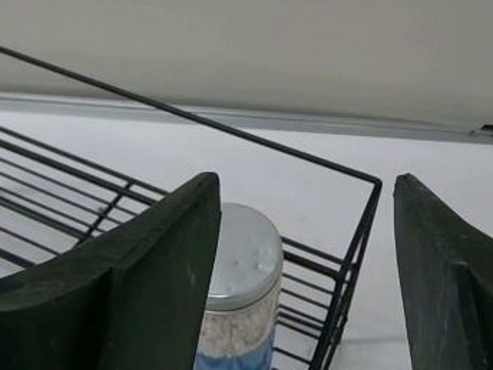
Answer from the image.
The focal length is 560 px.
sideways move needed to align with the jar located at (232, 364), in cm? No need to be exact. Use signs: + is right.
-5
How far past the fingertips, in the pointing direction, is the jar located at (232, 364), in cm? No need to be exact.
1
